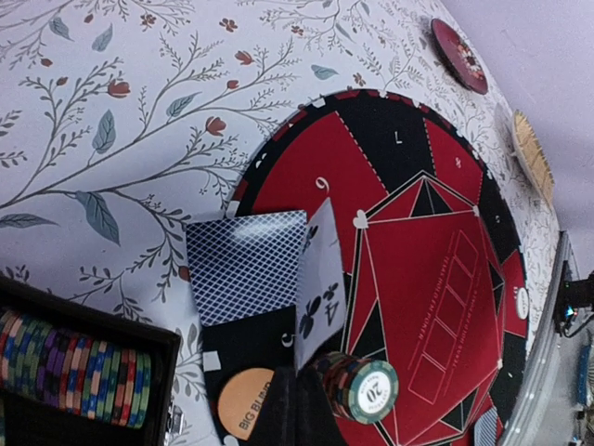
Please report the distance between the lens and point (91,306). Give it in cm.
Maybe 14.5 cm.
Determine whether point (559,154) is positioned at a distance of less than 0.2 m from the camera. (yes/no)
no
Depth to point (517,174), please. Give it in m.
The camera is 0.481 m from point (517,174).
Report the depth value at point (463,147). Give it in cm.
Roughly 37.6 cm from the viewpoint.
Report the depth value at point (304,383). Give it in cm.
That's 8.0 cm.
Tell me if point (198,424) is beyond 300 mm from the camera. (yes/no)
no
